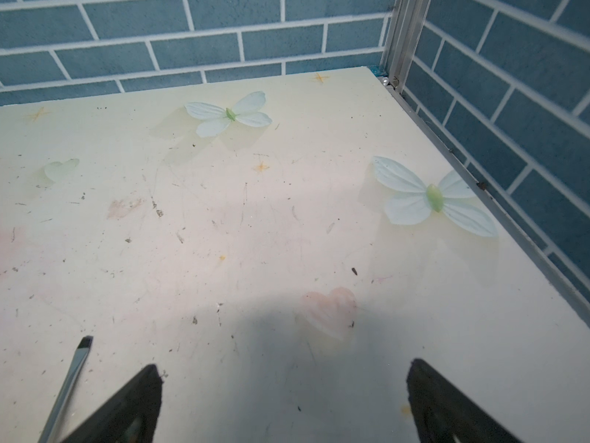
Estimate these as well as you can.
Tell me how far into the scene point (140, 194) sits, measured from the camera.
A. 8.9 inches
B. 14.7 inches

A. 8.9 inches

How far is it from point (145, 278) over to point (26, 215)?
A. 21.5 inches
B. 5.6 inches
C. 11.0 inches

B. 5.6 inches

how about point (145, 278), is it farther than 3 inches from the camera
A. Yes
B. No

A. Yes

What's the depth of point (427, 387) in this frame?
A. 2.0 inches
B. 7.9 inches
C. 3.1 inches
D. 5.0 inches

C. 3.1 inches

